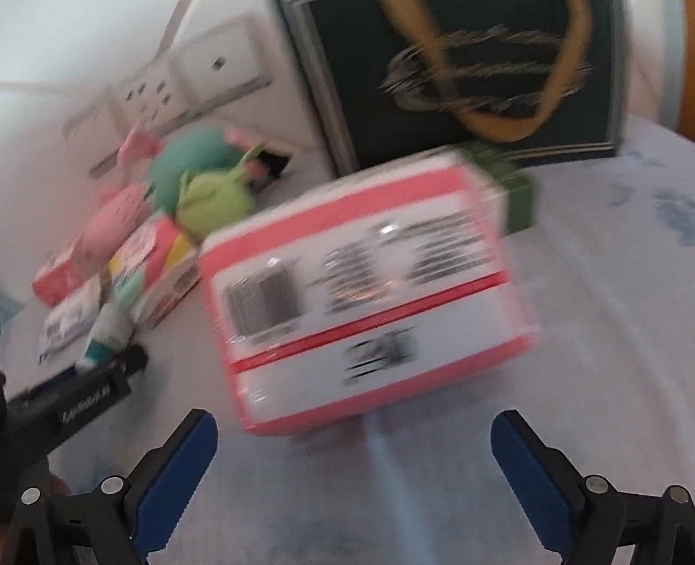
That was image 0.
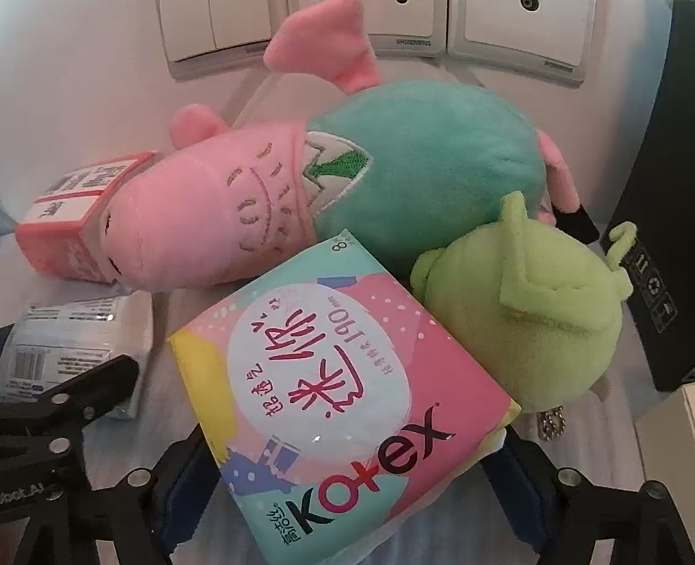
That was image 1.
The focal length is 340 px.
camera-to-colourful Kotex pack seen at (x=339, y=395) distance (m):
0.076
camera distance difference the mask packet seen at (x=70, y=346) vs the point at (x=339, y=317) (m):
0.036
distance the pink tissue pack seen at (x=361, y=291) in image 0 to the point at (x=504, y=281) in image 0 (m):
0.054
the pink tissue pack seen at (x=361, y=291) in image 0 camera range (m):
0.121
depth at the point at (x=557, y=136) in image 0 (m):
0.231
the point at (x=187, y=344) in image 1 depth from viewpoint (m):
0.089
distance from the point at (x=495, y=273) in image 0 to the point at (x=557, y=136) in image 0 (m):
0.210
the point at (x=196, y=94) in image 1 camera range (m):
0.203
